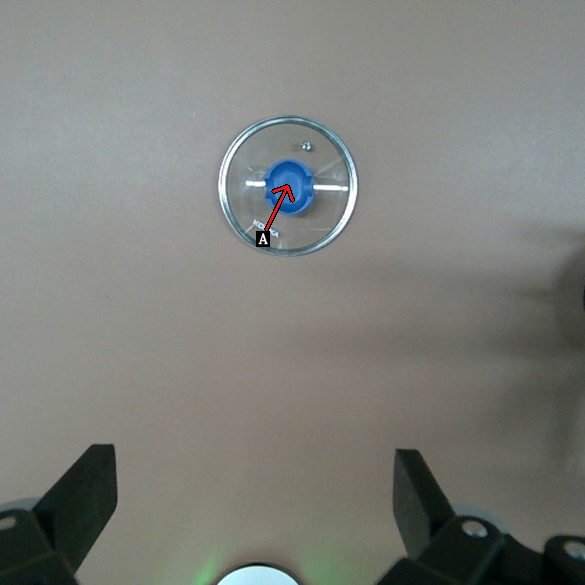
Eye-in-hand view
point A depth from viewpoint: 0.546m.
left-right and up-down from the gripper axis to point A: 0.012m to the right, then 0.156m up.
